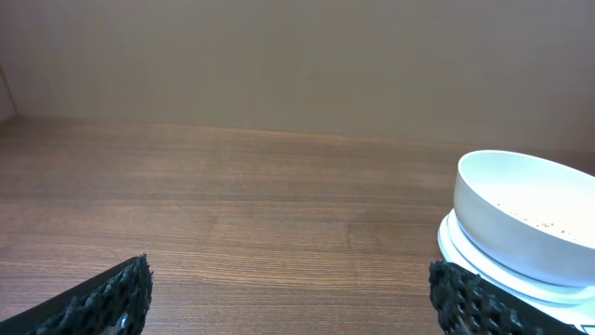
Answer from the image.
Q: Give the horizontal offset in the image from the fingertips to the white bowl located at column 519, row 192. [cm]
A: 26.9 to the right
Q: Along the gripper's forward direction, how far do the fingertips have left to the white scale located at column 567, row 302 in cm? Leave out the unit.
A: 11.7
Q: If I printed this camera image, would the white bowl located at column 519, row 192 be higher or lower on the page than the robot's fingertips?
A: higher
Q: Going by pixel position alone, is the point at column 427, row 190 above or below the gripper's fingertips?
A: above
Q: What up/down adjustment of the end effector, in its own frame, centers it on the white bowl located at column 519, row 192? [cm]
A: 11.4 down
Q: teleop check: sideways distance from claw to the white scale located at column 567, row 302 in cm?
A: 24.1 to the right
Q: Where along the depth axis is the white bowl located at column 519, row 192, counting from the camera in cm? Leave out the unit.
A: 36.4
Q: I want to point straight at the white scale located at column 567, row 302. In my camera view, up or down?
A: down
